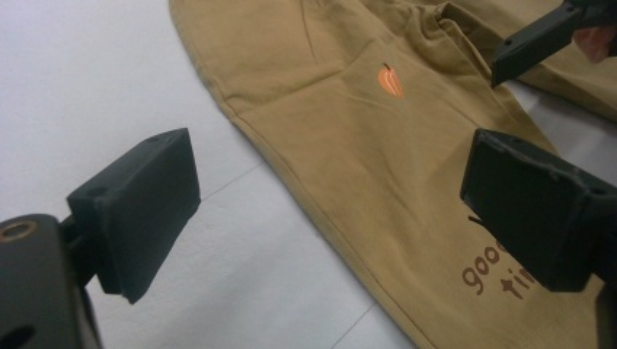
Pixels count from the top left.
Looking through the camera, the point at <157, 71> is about 20.4 centimetres away.
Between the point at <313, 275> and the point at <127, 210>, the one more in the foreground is the point at <127, 210>.
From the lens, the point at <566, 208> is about 6.2 centimetres away.
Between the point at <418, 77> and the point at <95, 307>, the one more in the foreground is the point at <95, 307>.
